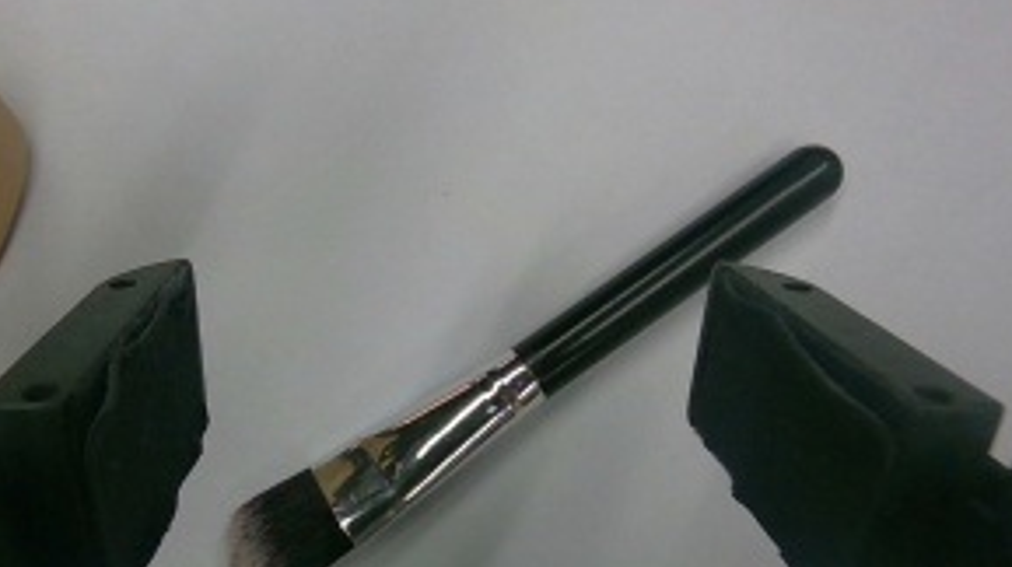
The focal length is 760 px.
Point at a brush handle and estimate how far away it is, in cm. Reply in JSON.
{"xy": [604, 320], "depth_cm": 14.4}
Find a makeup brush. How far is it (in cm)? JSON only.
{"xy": [320, 512], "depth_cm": 14.3}
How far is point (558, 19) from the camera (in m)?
0.16
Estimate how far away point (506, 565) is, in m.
0.14
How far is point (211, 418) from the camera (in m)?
0.15
